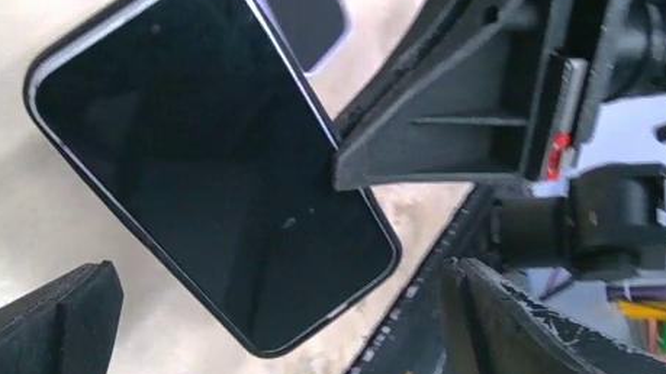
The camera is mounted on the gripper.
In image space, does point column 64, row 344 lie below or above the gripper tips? In the shot, point column 64, row 344 is below the gripper tips.
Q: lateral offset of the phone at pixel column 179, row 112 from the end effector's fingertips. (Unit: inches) Laterally, the phone at pixel column 179, row 112 lies away from the gripper tips by 1.3 inches to the left.
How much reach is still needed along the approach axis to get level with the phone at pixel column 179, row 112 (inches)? Looking down the gripper's axis, the fingertips are behind the phone at pixel column 179, row 112 by 2.3 inches.
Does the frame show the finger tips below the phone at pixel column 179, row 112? Yes.
